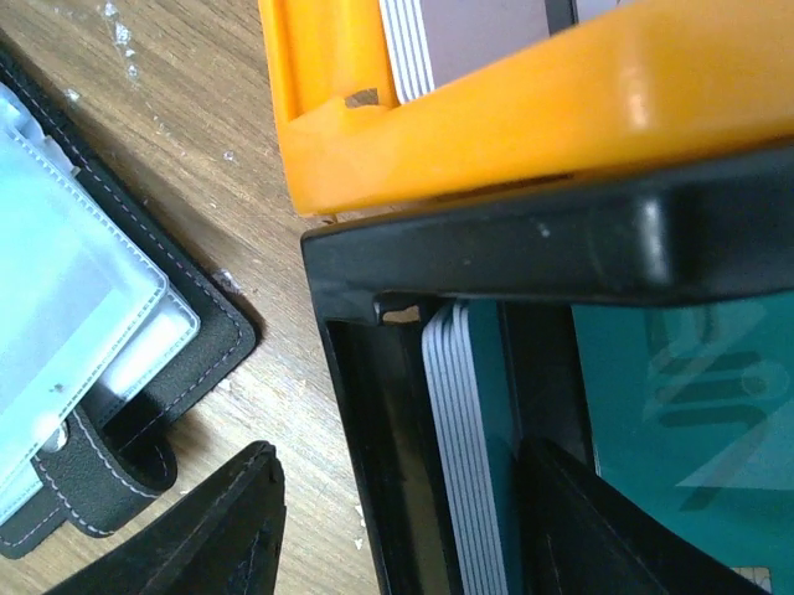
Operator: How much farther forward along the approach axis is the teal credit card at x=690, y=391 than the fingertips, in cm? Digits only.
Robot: 1.3
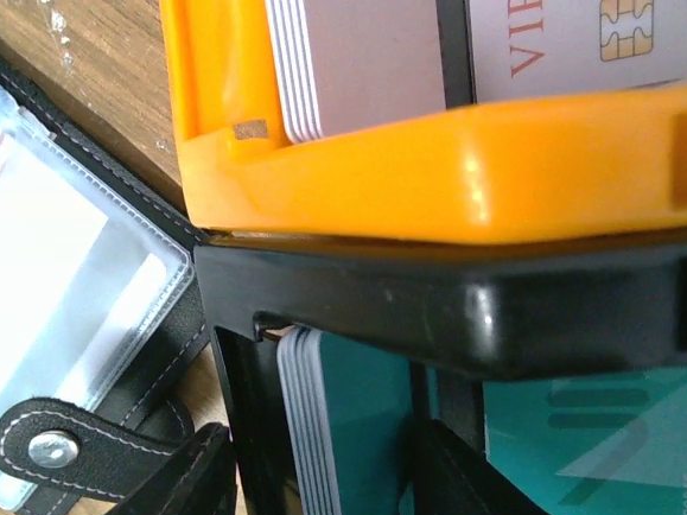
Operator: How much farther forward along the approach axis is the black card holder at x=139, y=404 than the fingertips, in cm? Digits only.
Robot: 2.4
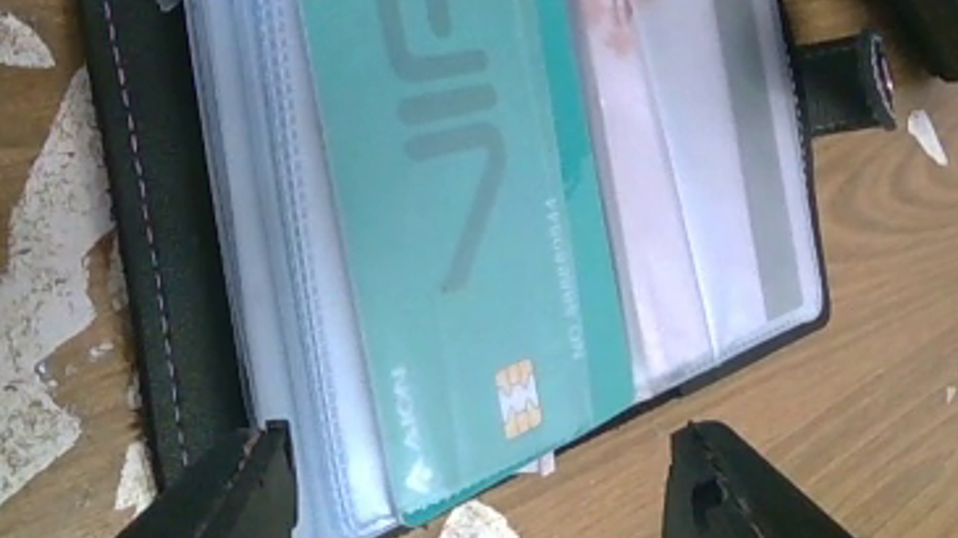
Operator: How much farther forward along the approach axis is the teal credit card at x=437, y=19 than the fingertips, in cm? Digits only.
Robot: 7.7
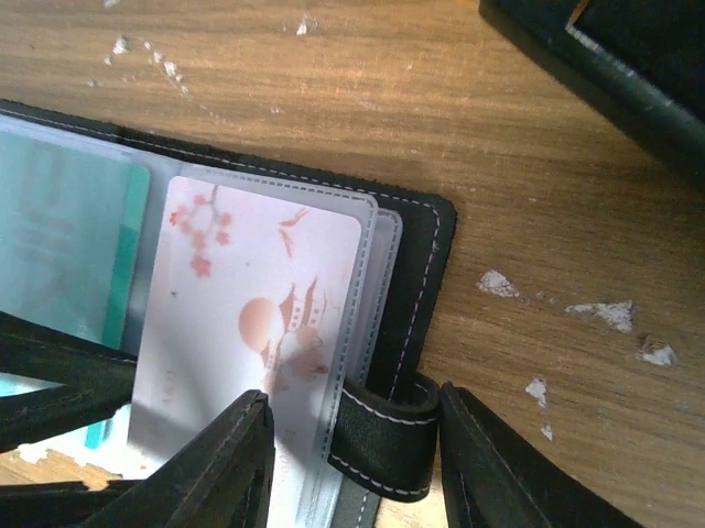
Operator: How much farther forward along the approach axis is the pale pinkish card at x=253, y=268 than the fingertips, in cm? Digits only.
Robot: 1.7
